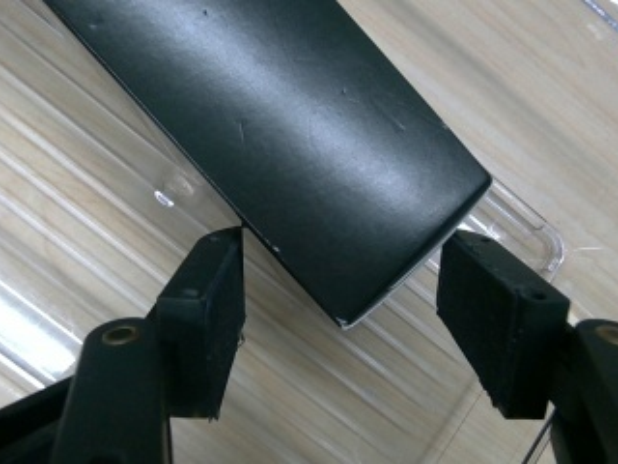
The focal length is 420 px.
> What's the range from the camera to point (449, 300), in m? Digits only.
0.096
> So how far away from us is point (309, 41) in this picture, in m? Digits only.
0.090
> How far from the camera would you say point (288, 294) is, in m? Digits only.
0.143
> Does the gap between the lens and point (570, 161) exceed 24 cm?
No
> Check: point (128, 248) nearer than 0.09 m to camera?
No
